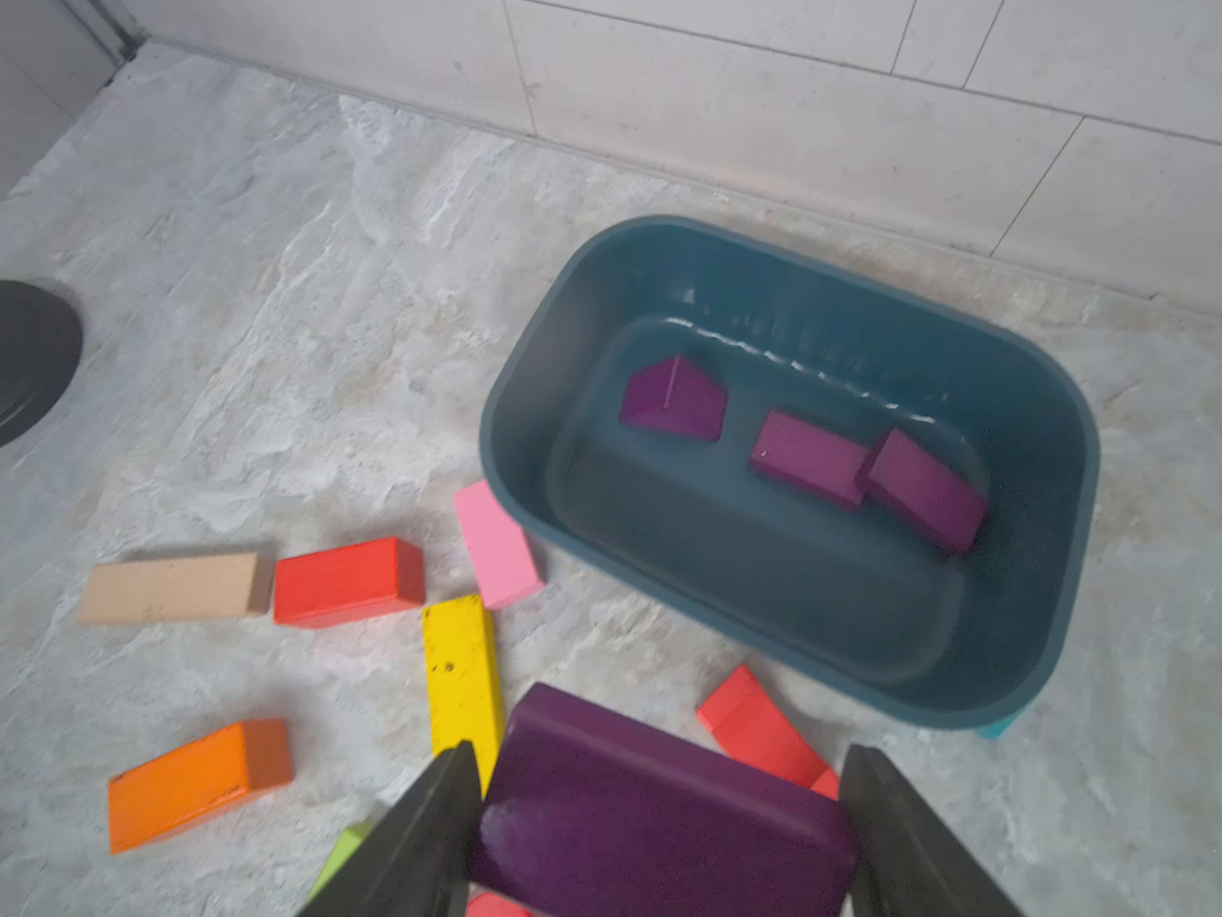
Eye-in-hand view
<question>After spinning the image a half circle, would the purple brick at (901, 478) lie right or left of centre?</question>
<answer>left</answer>
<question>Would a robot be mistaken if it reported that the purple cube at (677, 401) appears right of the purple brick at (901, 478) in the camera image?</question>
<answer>yes</answer>
